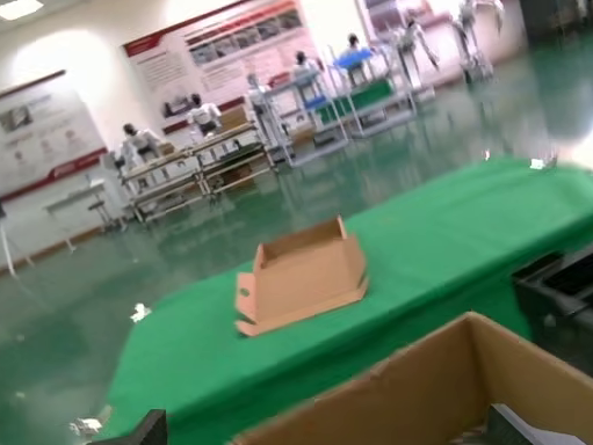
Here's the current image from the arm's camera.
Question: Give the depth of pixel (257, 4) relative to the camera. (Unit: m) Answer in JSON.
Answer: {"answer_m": 8.31}

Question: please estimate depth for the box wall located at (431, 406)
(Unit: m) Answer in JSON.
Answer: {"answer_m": 0.41}

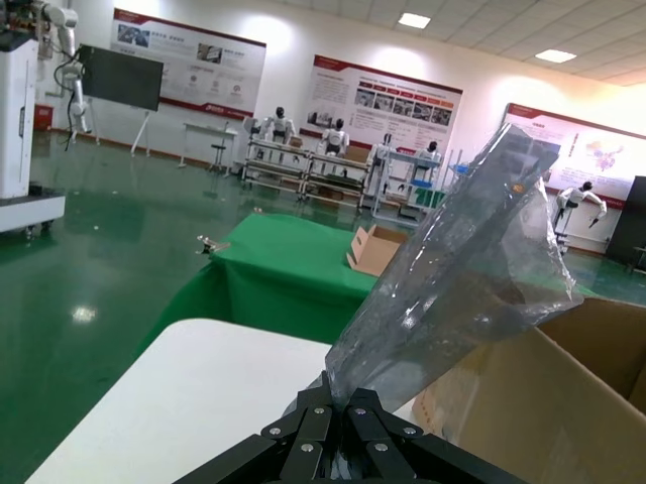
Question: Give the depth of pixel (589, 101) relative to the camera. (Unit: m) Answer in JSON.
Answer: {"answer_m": 8.36}

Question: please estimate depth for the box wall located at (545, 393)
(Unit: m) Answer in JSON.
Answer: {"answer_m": 0.23}

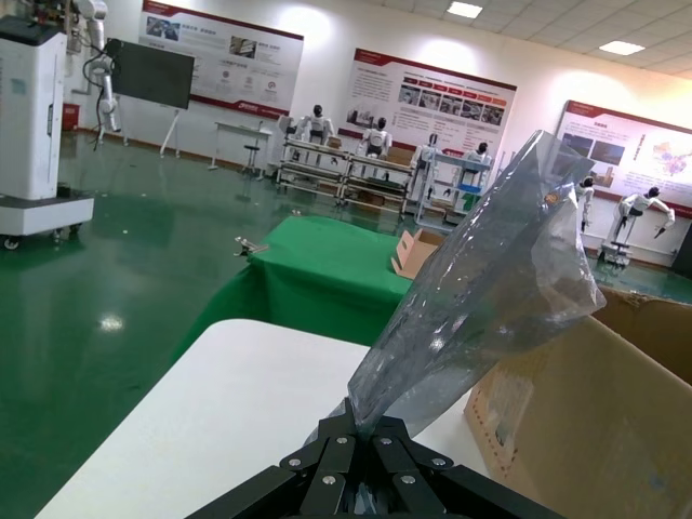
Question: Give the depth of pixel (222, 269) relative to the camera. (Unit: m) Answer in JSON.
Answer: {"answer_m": 2.83}

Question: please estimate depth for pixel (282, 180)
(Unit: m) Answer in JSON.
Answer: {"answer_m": 8.00}

